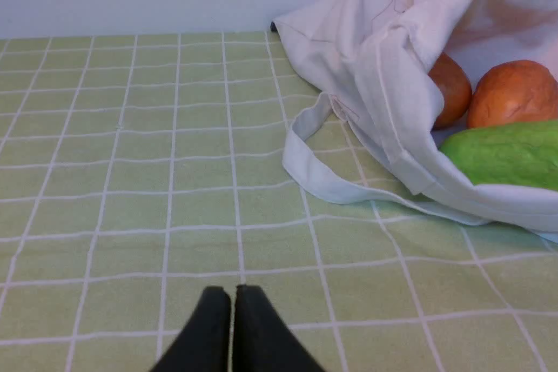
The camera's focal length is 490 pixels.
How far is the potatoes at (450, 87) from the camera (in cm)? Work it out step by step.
True span ≈ 5.1 cm
Edges: (447, 55), (454, 123)
Span in the image = √((454 - 447)² + (123 - 55)²) = 68 px
Depth = focal length × true span / span in the image = 490 × 5.1 / 68 = 36.8 cm
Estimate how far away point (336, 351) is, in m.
0.25
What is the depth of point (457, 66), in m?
0.37
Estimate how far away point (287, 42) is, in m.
0.48
